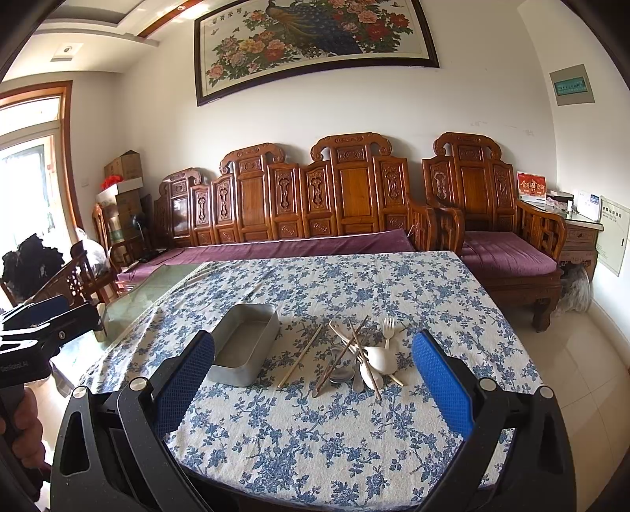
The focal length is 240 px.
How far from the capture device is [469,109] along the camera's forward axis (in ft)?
3.700

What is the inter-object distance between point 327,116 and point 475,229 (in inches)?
47.91

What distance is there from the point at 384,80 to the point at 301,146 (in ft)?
2.466

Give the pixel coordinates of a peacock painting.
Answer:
[315,39]

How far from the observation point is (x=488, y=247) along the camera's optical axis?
39.44 inches

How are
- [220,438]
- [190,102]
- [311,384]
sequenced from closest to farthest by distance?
[220,438] → [311,384] → [190,102]

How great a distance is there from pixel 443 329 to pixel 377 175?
46.42 inches

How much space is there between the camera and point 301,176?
1519mm

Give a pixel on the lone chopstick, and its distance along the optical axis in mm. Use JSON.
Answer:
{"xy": [302, 355], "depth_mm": 464}

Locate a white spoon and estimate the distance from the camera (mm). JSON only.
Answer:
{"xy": [380, 360], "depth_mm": 392}

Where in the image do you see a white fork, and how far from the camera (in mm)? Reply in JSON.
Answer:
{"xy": [389, 329], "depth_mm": 497}

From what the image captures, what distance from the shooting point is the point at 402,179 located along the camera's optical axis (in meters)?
1.376

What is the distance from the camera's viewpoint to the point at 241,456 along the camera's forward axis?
265 millimetres

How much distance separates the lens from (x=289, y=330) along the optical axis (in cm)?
54.6

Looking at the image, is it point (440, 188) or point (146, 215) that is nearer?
point (440, 188)

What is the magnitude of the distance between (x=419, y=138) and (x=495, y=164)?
0.562 m

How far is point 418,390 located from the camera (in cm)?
34.0

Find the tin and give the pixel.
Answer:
(246, 347)

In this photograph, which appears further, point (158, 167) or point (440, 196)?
point (158, 167)

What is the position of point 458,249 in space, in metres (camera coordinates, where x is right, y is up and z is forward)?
(0.612, 0.070, 0.895)

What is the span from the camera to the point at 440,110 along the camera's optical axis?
1.198m

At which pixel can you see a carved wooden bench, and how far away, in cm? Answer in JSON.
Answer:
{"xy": [315, 205], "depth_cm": 153.3}

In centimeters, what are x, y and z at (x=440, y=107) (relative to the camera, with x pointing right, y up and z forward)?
(84.2, 105.0, 118.8)
